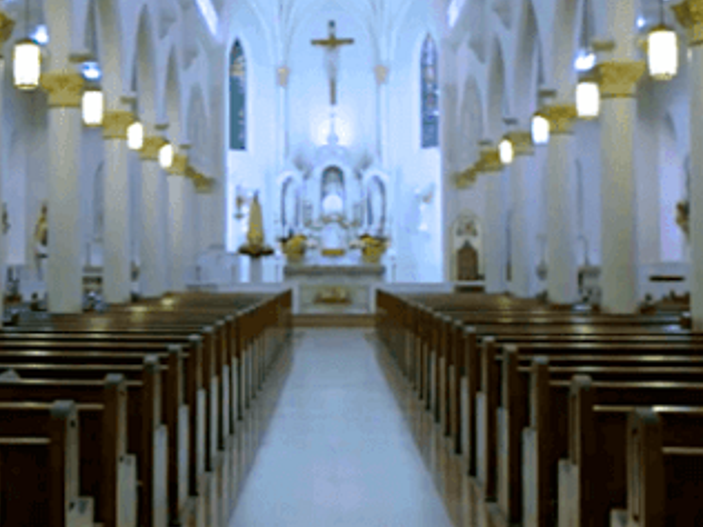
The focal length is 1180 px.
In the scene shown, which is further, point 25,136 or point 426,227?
point 426,227

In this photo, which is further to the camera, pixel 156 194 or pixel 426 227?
pixel 426 227

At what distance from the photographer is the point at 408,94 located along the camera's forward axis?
39028 millimetres

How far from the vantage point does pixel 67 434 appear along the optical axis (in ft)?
13.0

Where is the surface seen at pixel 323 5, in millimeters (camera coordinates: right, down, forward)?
(-933, -8642, 39259)

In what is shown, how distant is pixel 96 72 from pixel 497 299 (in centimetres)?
1193

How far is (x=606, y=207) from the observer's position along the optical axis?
14.7 m

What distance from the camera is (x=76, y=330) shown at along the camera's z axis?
9797 mm

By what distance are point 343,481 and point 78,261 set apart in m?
8.25

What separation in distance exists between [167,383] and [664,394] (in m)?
2.76

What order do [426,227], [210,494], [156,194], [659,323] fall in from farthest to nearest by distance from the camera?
[426,227] → [156,194] → [659,323] → [210,494]

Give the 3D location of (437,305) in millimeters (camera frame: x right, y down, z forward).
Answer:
(1182, 585, 16850)

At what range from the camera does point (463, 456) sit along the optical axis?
9040 millimetres

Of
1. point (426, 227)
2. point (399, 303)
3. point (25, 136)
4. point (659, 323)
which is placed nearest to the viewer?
point (659, 323)

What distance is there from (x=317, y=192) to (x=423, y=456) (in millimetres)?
29658

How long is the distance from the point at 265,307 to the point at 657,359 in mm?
9040

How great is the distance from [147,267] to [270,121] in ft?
55.3

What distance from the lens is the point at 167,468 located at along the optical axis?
6600 millimetres

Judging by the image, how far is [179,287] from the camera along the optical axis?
87.8 feet

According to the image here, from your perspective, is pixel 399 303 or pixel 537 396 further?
pixel 399 303

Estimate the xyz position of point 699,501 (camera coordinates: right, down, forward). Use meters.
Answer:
(1.21, 0.83, 4.34)

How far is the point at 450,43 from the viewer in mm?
31555

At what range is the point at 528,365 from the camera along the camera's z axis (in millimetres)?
6701
